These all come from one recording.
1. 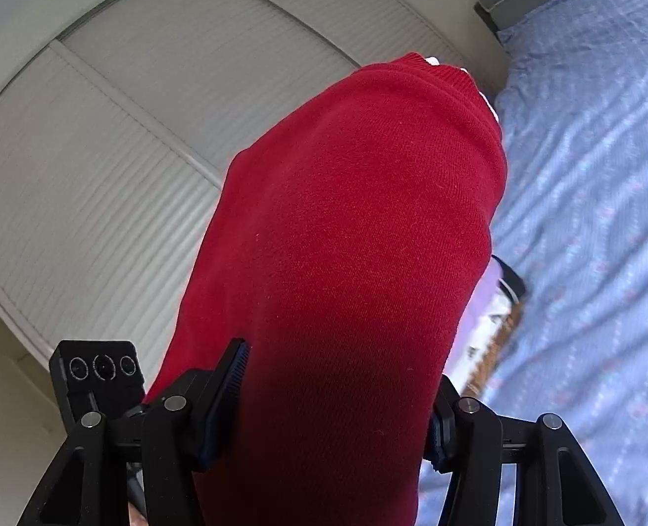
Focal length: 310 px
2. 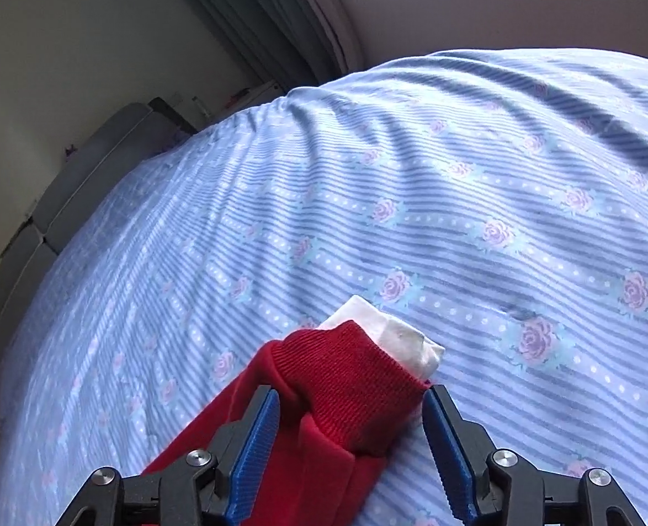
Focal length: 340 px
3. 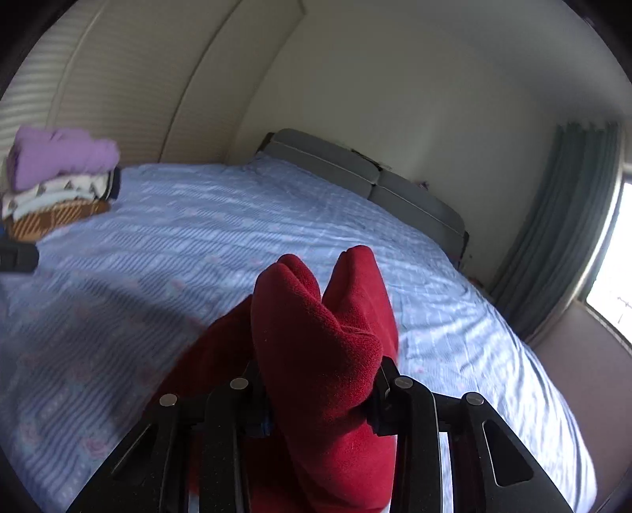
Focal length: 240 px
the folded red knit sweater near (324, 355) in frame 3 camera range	7.7 cm
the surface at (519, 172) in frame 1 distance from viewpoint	51.8 cm
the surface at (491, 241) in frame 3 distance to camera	201.2 cm
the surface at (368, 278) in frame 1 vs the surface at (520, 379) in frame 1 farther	the surface at (520, 379) in frame 1
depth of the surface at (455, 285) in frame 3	107.6 cm
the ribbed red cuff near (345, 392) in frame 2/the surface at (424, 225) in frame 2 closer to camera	the ribbed red cuff near (345, 392) in frame 2
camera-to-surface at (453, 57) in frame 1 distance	158.7 cm
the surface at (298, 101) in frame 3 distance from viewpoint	183.5 cm
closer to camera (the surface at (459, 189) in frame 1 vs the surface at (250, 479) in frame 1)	the surface at (250, 479) in frame 1
